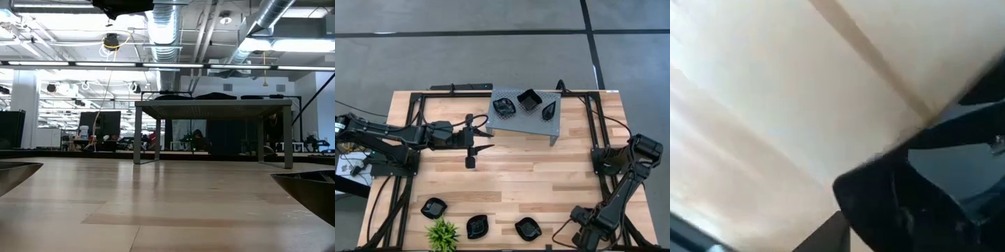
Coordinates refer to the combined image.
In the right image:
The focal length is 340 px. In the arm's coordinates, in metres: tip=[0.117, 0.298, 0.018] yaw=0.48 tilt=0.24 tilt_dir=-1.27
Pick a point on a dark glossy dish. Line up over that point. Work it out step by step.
Dark glossy dish: at (881, 213)
Going straight down, the gripper lands at: (882, 193)
Offset right in the image: about 0.000 m
Offset up in the image: about -0.008 m
Image right, in the arm's axes = (cos(yaw), sin(yaw)) = (cos(0.48), sin(0.48)) = (0.887, 0.462)
Image up, in the arm's axes = (-sin(yaw), cos(yaw)) = (-0.462, 0.887)
Move = offset right * image right + offset up * image up = 0.000 * (0.887, 0.462) + (-0.008) * (-0.462, 0.887) = (0.004, -0.007) m
Target = tip + move = (0.117, 0.298) + (0.004, -0.007) = (0.121, 0.291) m
Distance to move = sqrt(0.004^2 + (-0.007)^2) = 0.008 m
Lined up before the move (within 0.02 m)? 0.008 < 0.02, so yes
